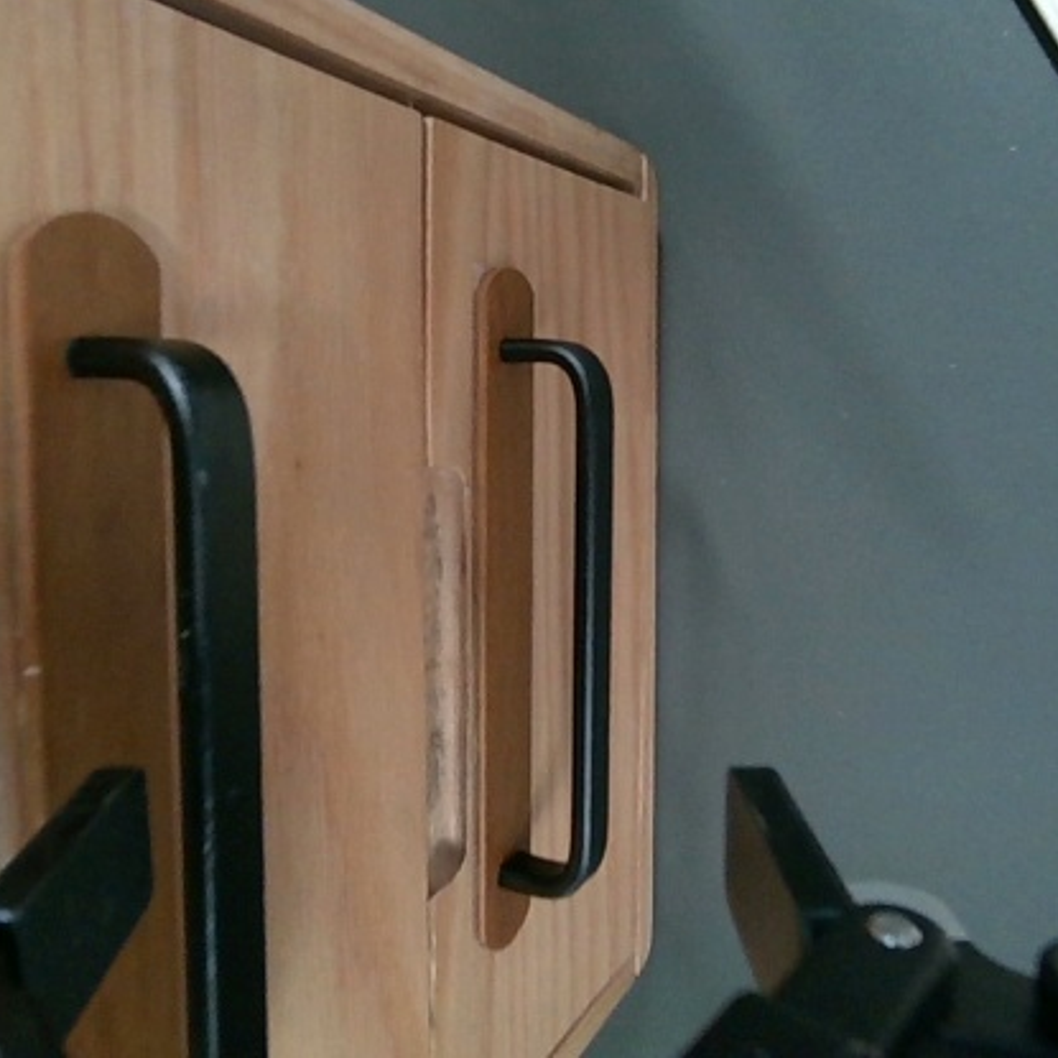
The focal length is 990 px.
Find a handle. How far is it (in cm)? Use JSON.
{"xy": [207, 421], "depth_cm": 15.6}
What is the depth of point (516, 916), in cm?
31.0
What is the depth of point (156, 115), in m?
0.18
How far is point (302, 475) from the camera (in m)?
0.22
